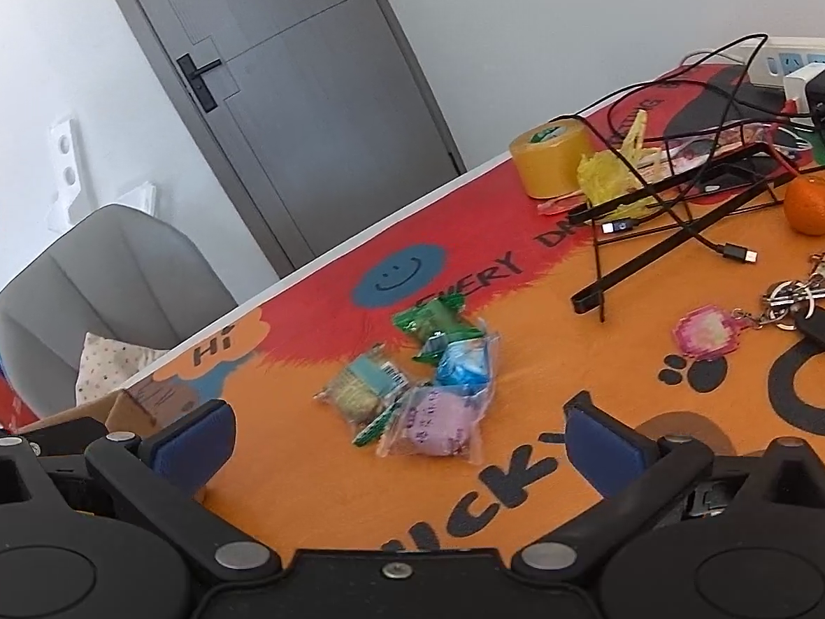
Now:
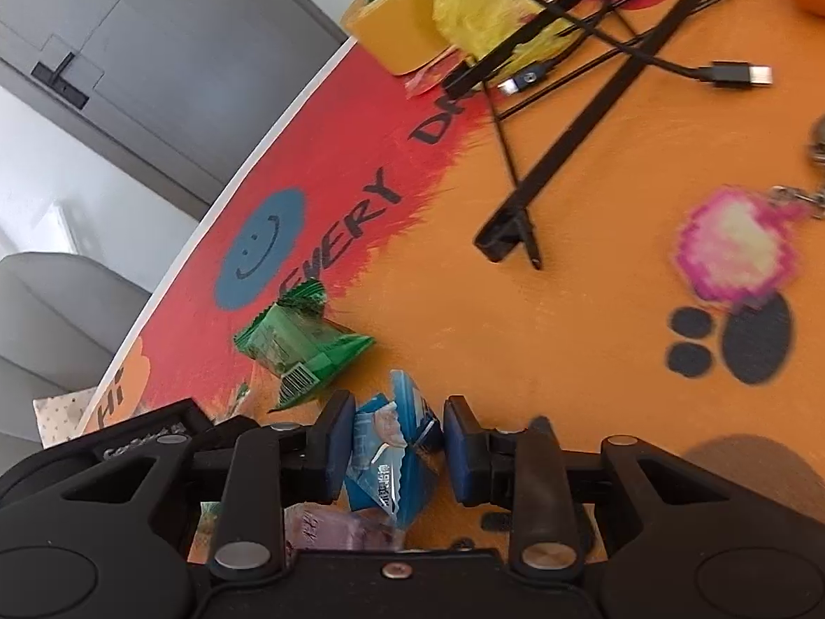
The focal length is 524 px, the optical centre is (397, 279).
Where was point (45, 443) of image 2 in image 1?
[81, 373]
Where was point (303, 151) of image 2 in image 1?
[447, 223]
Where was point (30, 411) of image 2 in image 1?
[80, 340]
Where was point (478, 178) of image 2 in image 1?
[575, 272]
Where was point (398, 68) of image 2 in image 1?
[535, 193]
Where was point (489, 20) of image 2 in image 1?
[609, 183]
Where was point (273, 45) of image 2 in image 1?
[390, 130]
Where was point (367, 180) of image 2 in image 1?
[498, 255]
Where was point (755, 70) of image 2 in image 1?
[748, 253]
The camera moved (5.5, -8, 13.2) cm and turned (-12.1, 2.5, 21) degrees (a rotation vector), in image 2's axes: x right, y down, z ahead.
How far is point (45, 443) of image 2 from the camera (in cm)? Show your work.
In image 1: (81, 373)
Lens distortion: too large to triangulate
Estimated depth: about 72.9 cm
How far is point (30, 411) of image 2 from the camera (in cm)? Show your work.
In image 1: (80, 340)
Lens distortion: too large to triangulate
Estimated depth: about 75.6 cm
